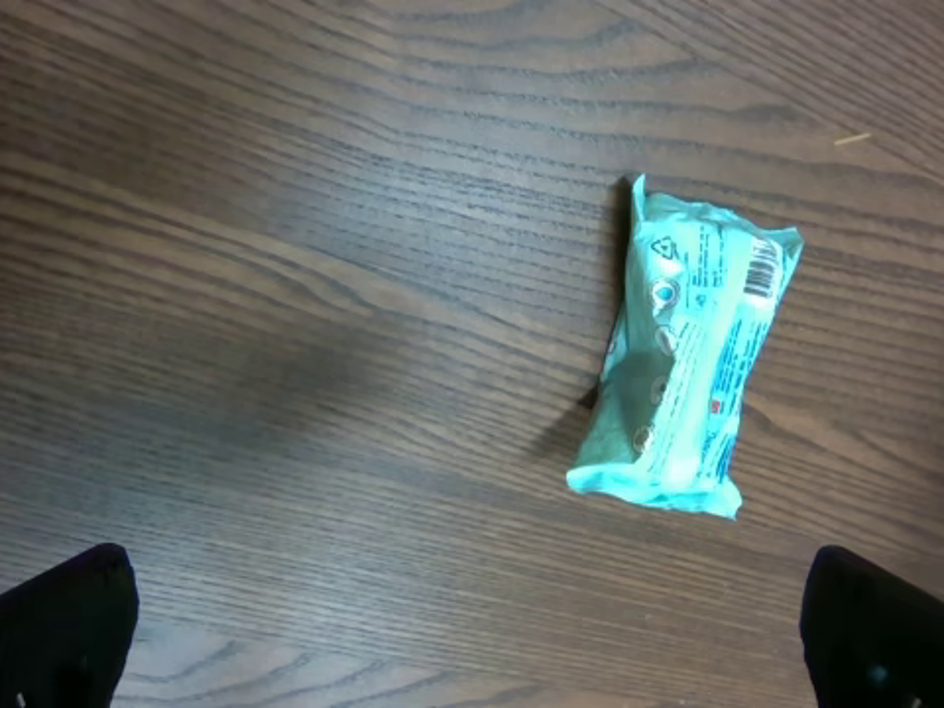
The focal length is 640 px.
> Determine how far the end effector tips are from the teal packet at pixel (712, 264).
Roughly 7.4 in.
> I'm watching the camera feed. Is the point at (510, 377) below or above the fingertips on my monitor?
Above.
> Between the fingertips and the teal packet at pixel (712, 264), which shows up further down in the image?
The fingertips.
